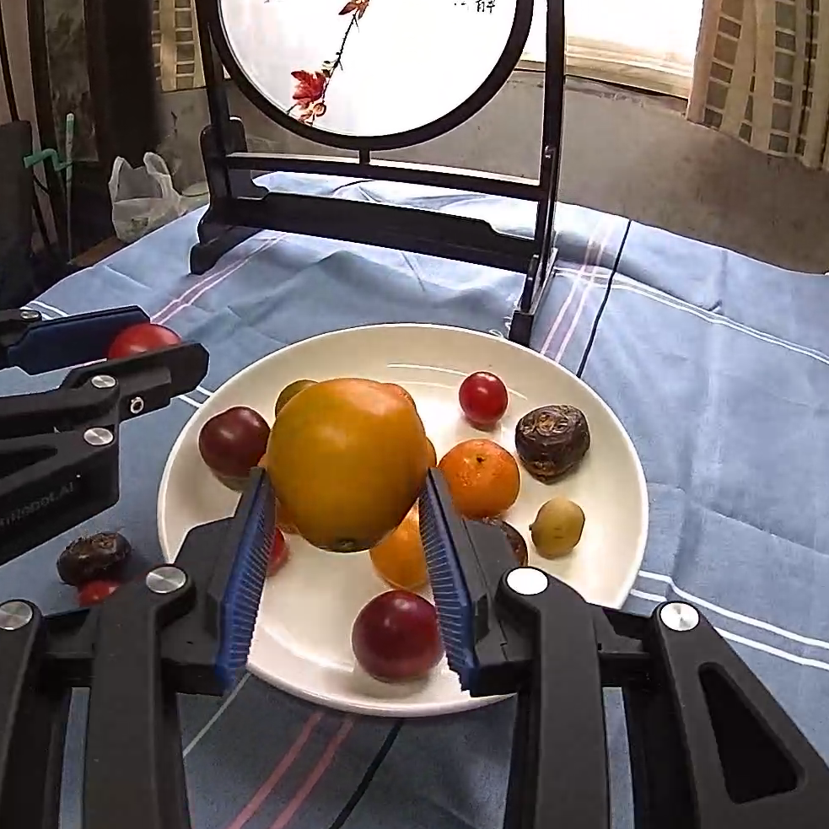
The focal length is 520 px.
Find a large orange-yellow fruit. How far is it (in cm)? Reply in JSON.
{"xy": [347, 456], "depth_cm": 10.1}
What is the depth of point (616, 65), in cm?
80.9
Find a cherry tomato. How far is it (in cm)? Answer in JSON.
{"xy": [482, 400], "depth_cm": 30.2}
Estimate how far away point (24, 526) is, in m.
0.085
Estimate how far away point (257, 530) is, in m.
0.097
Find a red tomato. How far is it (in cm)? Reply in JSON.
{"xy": [136, 338], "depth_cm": 17.1}
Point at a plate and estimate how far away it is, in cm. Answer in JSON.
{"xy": [314, 597], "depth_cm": 22.9}
